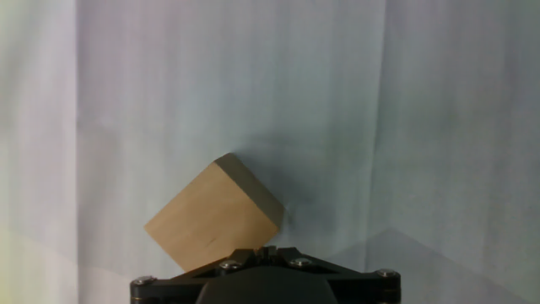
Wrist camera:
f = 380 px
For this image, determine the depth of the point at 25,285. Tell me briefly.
Approximately 29 centimetres.

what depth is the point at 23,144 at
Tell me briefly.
The depth is 29 centimetres.

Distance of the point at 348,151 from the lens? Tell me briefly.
Depth: 28 centimetres.

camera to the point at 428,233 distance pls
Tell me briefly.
Its depth is about 28 centimetres.

